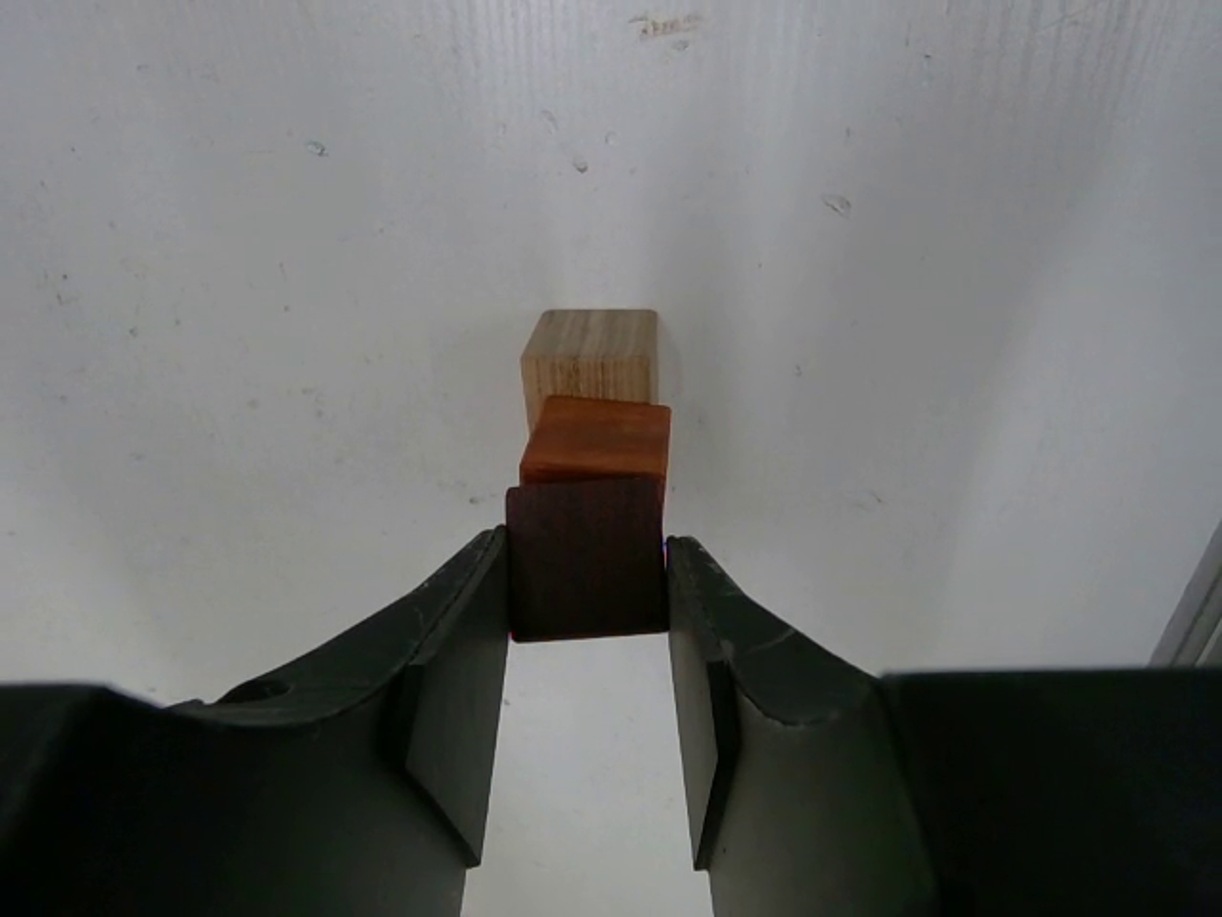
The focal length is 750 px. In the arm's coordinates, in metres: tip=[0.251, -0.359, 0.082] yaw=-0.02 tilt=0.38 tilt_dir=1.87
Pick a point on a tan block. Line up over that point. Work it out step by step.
Tan block: pixel (583, 352)
Going straight down, the gripper lands at: (587, 550)
Error right in the picture ≈ -0.006 m
Error up in the picture ≈ 0.027 m
Picture right, in the arm's axes = (cos(yaw), sin(yaw)) = (cos(-0.02), sin(-0.02)) = (1.000, -0.020)
Picture up, in the arm's axes = (-sin(yaw), cos(yaw)) = (0.020, 1.000)
Move = error right * picture right + error up * picture up = -0.006 * (1.000, -0.020) + 0.027 * (0.020, 1.000) = (-0.005, 0.027) m
Target = tip + move = (0.251, -0.359) + (-0.005, 0.027) = (0.246, -0.332) m
Distance to move = sqrt((-0.005)^2 + 0.027^2) = 0.027 m
Lined up before the move (within 0.02 m)? 0.027 >= 0.02, so no
